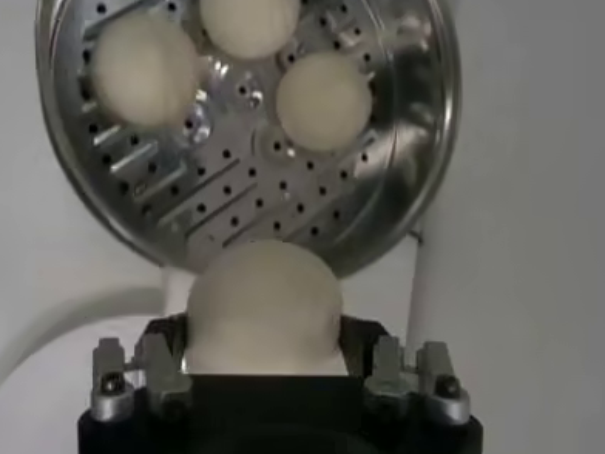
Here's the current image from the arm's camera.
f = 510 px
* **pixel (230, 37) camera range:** 0.366 metres
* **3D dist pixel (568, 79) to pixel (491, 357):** 0.273 metres
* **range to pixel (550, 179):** 0.503 metres
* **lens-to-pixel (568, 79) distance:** 0.498 metres
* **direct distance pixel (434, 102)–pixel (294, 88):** 0.107 metres
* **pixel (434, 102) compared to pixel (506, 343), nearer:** pixel (434, 102)
